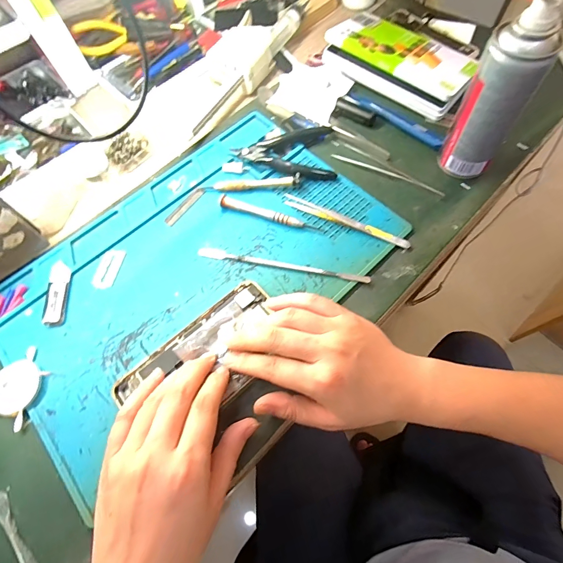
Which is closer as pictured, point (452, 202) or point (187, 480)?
point (187, 480)

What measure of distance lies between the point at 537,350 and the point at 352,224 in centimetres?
103.9

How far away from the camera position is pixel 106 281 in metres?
0.34

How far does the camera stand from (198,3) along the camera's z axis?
0.49 metres

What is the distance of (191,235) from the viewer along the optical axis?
36.0 centimetres

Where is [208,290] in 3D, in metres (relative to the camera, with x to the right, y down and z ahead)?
(-0.072, 0.009, 0.329)

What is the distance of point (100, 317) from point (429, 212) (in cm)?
35.0

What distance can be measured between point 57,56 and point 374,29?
1.331ft

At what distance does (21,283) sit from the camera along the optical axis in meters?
0.34

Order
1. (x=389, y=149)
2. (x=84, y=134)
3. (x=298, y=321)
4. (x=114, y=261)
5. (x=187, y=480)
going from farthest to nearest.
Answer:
1. (x=84, y=134)
2. (x=389, y=149)
3. (x=114, y=261)
4. (x=298, y=321)
5. (x=187, y=480)

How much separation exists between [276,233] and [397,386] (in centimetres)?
18.6

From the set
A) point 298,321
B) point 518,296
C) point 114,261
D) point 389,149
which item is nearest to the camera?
point 298,321

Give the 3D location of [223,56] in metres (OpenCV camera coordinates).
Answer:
(-0.073, -0.284, 0.423)

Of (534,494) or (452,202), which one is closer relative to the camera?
(452,202)

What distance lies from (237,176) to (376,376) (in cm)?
25.7

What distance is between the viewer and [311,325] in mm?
264

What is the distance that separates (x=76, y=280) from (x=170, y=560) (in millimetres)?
258

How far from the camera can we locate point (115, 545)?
0.20 m

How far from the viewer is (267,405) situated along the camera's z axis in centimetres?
26.2

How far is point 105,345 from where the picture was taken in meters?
0.31

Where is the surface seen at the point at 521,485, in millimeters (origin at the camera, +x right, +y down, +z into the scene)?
(326, 277, 455)

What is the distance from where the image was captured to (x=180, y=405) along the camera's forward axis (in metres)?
0.24

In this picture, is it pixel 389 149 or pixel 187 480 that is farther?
pixel 389 149
